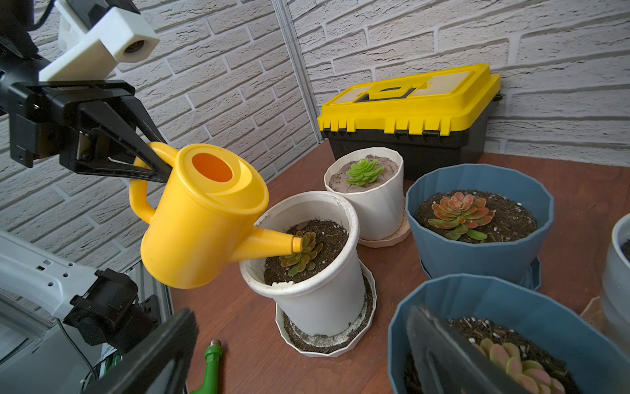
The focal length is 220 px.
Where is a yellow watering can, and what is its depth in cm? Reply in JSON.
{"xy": [201, 218], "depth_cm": 18.2}
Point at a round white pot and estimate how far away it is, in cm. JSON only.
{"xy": [326, 299], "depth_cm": 26.3}
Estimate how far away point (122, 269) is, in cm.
66.7
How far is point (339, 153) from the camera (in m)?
0.632
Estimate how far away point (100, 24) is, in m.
0.171
